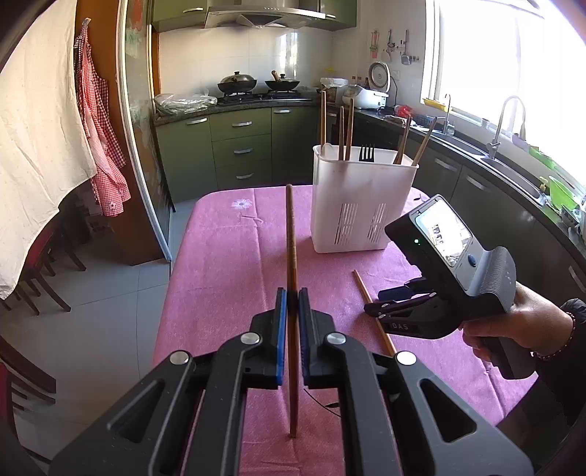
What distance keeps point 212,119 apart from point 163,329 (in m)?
1.548

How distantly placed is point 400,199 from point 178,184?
1714mm

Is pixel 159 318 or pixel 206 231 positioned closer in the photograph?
pixel 206 231

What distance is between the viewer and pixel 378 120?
3.555ft

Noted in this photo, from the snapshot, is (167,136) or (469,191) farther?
(167,136)

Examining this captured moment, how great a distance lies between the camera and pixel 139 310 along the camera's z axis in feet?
3.292

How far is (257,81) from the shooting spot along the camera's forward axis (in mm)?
1729

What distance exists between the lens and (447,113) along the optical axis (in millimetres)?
1078

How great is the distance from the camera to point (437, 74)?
107.9 cm

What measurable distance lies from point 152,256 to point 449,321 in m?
1.510

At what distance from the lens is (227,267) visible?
0.332 m

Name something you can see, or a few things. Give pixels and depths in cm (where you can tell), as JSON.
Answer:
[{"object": "dark chopstick", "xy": [290, 234]}, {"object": "white holder", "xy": [361, 204], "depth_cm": 29.6}]

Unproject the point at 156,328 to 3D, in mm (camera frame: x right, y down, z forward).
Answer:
(-688, 452, 939)

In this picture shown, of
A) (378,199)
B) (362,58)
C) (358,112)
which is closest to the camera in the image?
(378,199)

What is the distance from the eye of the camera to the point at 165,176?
4.982 feet

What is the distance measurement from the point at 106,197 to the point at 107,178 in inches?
3.39

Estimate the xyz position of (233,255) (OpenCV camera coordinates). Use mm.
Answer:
(-92, 25, 351)

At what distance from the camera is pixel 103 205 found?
2.568 feet
